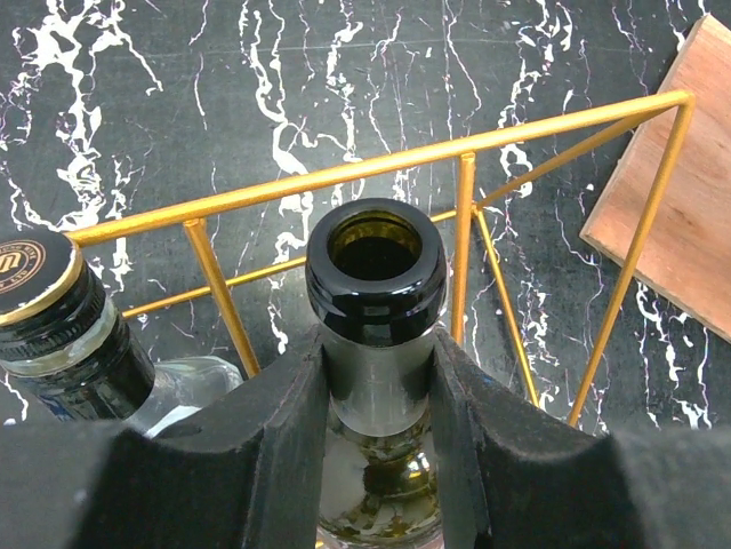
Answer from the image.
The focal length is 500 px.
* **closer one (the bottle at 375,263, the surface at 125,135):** the bottle at 375,263
